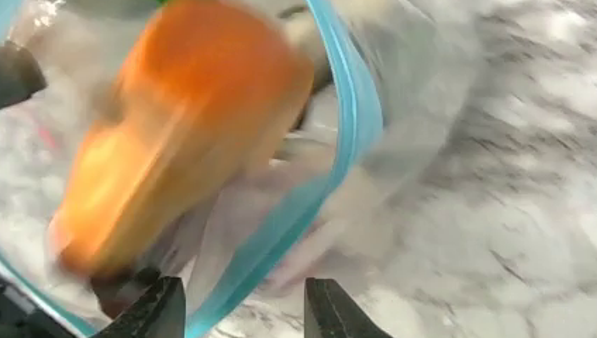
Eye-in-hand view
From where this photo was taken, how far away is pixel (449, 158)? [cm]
About 35.0 cm
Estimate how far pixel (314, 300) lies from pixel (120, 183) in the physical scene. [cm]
About 4.7 cm
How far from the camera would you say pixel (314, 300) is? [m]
About 0.127 m
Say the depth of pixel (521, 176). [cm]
About 32.6 cm
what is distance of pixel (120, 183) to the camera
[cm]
About 12.6 cm
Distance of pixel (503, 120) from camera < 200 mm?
Nope
